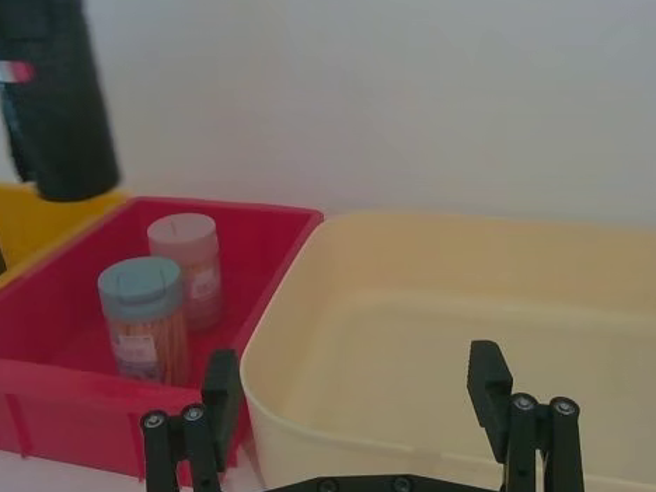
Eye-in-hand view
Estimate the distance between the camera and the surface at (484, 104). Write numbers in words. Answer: forty-nine centimetres
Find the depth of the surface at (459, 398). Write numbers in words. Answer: thirty-seven centimetres
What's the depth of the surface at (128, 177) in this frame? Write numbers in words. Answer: fifty-nine centimetres
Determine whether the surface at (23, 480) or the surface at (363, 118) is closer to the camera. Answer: the surface at (23, 480)
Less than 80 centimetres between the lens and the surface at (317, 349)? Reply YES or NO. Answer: YES
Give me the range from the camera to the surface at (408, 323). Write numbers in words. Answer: forty-five centimetres
